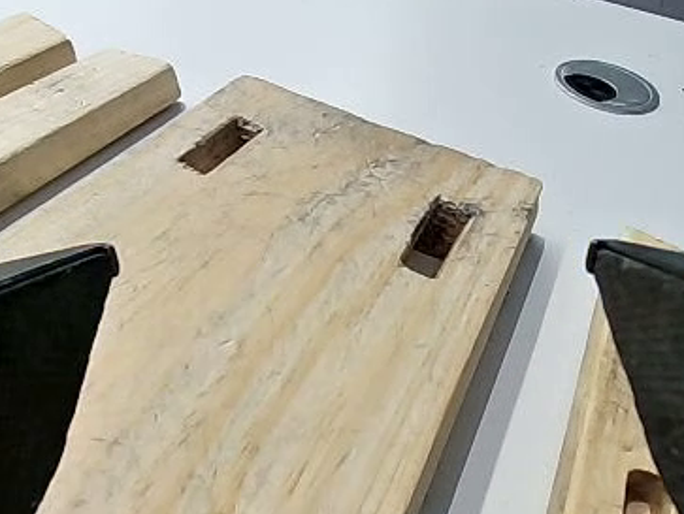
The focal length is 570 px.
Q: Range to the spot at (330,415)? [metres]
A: The estimated depth of the spot at (330,415) from the camera is 0.14 m.
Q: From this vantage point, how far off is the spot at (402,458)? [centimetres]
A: The spot at (402,458) lies at roughly 14 cm from the camera.
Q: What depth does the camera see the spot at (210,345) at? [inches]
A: Relative to the camera, the spot at (210,345) sits at a depth of 6 in.
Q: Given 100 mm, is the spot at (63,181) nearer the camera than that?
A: nope
